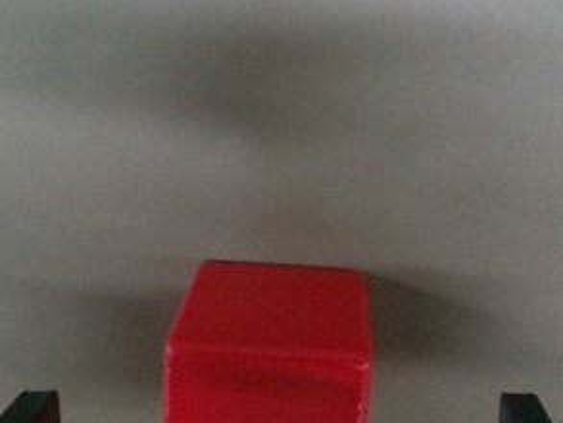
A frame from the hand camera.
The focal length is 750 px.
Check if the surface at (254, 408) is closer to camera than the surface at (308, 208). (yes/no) Yes
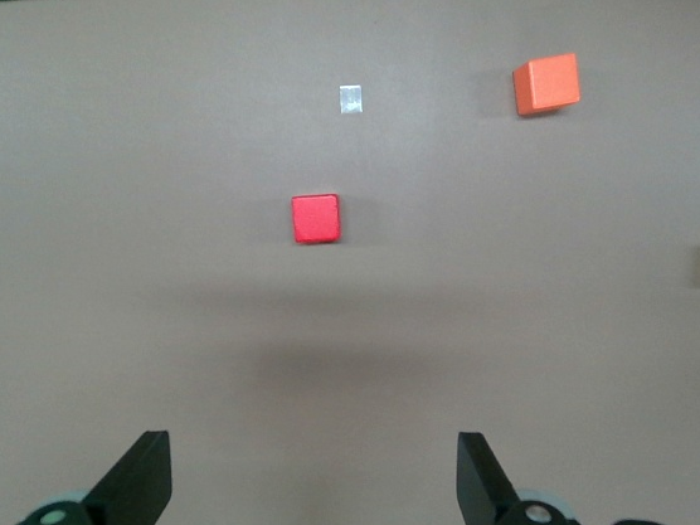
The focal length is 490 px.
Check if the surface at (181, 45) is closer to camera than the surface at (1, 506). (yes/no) Yes
